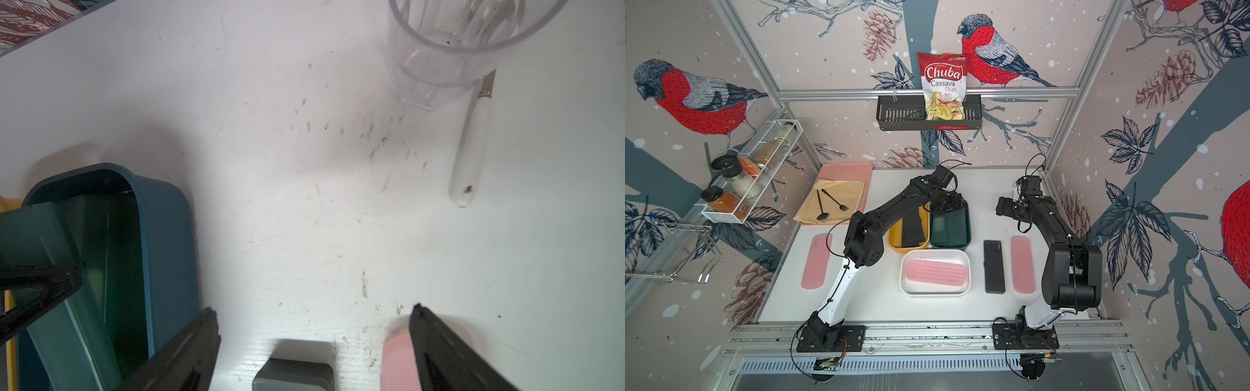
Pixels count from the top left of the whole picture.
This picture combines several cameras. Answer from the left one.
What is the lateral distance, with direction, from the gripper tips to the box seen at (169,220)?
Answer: Should be 136 millimeters to the left.
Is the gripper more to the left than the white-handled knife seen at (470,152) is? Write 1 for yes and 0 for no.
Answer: 1
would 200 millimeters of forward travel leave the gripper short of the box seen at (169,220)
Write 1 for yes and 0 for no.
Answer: 0
